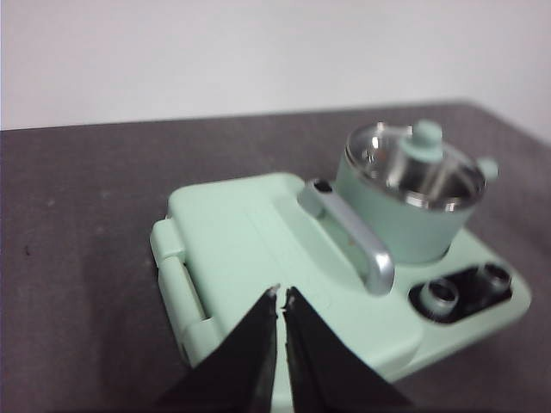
How far is the fingertip position from the lid?
34.9 centimeters
